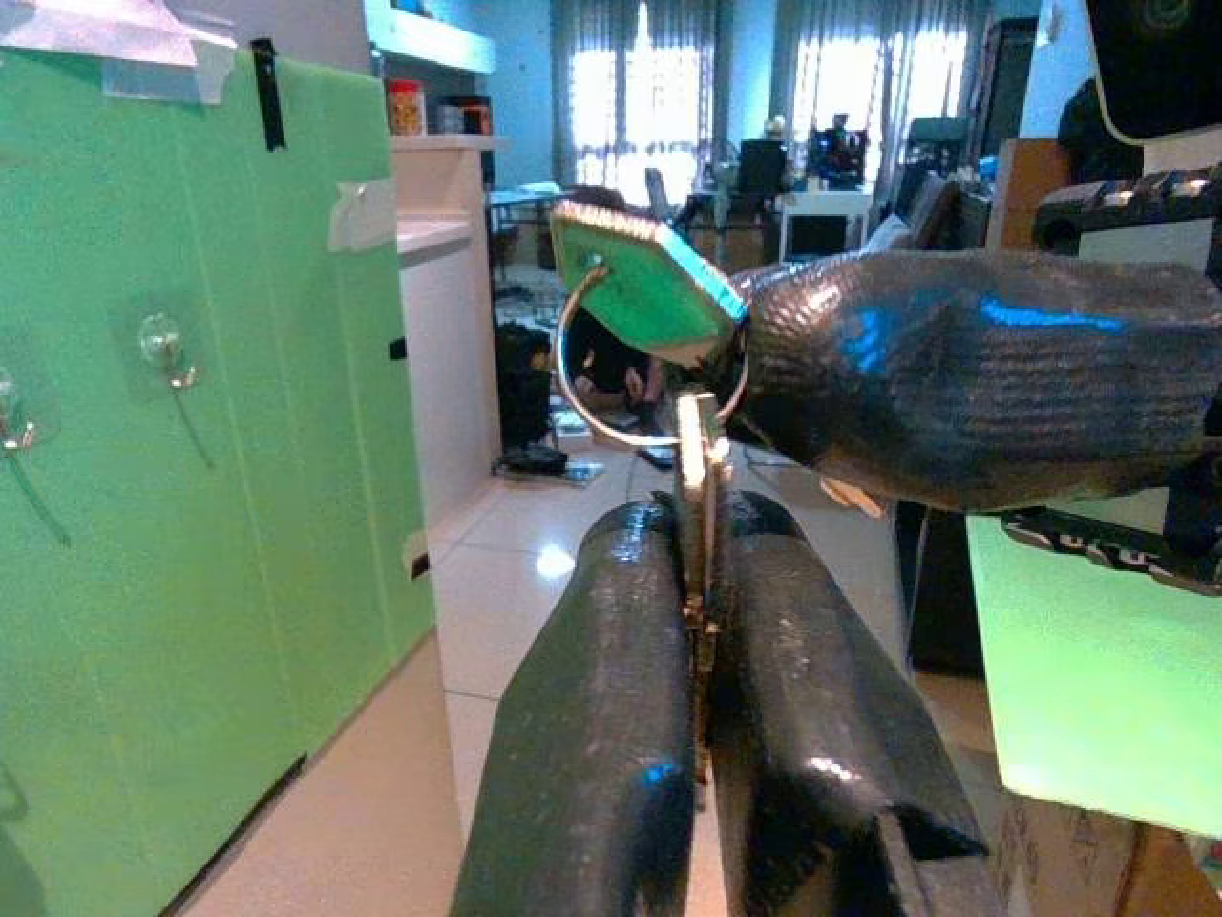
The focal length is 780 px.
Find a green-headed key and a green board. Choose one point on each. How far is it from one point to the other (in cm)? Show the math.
Green-headed key: at (663, 300), depth: about 7.7 cm
Green board: at (226, 606), depth: about 41.9 cm
Difference in the image plane: about 23.8 cm
Depth difference = 41.9 - 7.7 = 34.2 cm
Distance = sqrt(difference in the image plane^2 + depth difference^2) = sqrt(23.8^2 + 34.2^2) = 41.7 cm
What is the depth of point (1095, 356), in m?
0.084
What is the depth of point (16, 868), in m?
0.313
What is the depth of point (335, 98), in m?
0.481
